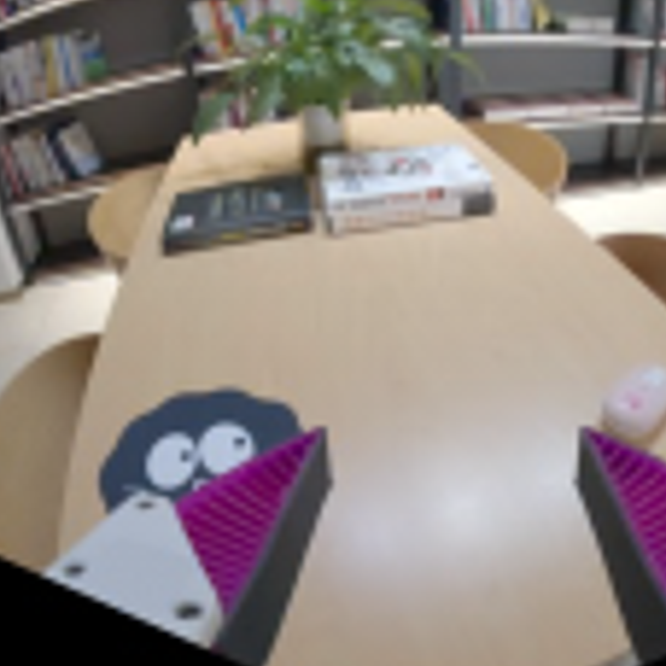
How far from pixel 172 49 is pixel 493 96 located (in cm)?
161.3

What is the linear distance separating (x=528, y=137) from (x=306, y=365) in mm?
897

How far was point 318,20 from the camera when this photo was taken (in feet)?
2.644

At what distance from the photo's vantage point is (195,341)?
1.998 ft

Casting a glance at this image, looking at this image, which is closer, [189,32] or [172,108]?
[189,32]

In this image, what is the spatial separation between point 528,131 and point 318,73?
618 millimetres

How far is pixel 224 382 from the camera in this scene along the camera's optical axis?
1.799 feet

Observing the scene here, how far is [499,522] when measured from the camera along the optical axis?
37.9 centimetres

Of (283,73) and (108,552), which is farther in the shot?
(283,73)

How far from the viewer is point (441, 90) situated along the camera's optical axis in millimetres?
2104

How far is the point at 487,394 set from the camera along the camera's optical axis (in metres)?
0.487

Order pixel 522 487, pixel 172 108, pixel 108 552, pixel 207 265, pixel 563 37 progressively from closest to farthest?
pixel 108 552
pixel 522 487
pixel 207 265
pixel 563 37
pixel 172 108

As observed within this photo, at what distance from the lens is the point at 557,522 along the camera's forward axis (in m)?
0.366

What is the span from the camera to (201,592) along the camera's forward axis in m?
0.085

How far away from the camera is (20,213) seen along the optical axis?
2.293 m

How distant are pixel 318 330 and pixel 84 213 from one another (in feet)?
7.906

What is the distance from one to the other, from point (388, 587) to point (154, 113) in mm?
2374

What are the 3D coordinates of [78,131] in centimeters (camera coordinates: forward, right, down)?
(207.7, -126.4, -86.2)

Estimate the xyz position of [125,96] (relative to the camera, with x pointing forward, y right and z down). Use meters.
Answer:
(2.115, -1.051, -1.048)

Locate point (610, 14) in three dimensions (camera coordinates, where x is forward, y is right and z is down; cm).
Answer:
(200.3, 140.7, -165.2)

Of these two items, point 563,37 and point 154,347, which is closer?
point 154,347

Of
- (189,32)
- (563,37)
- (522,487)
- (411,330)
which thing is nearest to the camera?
(522,487)

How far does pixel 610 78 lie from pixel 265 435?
9.263 ft
